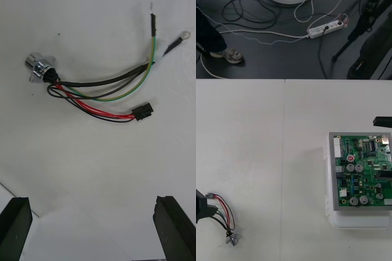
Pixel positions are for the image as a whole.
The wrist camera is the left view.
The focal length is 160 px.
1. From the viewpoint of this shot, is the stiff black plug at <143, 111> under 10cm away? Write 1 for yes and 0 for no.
0
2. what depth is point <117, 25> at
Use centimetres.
18.3cm.
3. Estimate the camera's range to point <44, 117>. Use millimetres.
253mm.
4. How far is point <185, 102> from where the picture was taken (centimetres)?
21.0cm.
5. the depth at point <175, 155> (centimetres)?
24.9cm.
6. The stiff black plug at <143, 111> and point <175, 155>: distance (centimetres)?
9.3cm.
